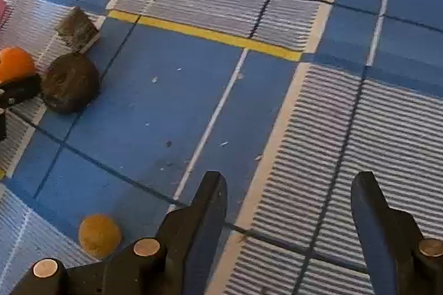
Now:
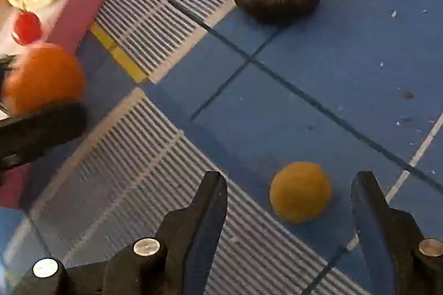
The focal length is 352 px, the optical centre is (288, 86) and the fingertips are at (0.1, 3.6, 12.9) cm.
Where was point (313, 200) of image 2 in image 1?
[108, 241]
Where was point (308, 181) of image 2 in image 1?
[102, 228]
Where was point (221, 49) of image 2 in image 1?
[45, 140]
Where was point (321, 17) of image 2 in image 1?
[104, 97]
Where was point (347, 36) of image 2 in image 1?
[122, 108]
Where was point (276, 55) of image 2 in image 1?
[77, 136]
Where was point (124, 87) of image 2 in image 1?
out of view
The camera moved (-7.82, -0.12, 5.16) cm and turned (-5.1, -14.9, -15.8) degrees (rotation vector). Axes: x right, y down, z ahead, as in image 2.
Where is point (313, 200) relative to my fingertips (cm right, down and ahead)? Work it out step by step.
Same point in image 1: (108, 241)
Lens distortion: too large to triangulate
Depth by eye ≈ 12.6 cm
Right of the camera = (x − centre x) × depth / focal length = (313 − 288) × 12.6 / 352 = 0.9 cm
Down from the camera = (y − centre y) × depth / focal length = (200 − 86) × 12.6 / 352 = 4.1 cm
From the fingertips = (right, down, depth) − fingertips = (0.9, 4.1, 12.6) − (0.1, 3.6, 12.9) = (0.8, 0.5, -0.3) cm
Between the fingers? yes
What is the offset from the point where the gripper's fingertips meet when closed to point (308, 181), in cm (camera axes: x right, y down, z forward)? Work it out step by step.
Same point in image 1: (102, 228)
Lens distortion: too large to triangulate
Depth by eye ≈ 12.8 cm
Right of the camera ≈ 0.8 cm
Down from the camera ≈ 3.6 cm
From the fingertips = (right, down, depth) − fingertips = (0.8, 3.6, 12.8) − (0.1, 3.6, 12.9) = (0.7, 0.0, -0.1) cm
Between the fingers? yes
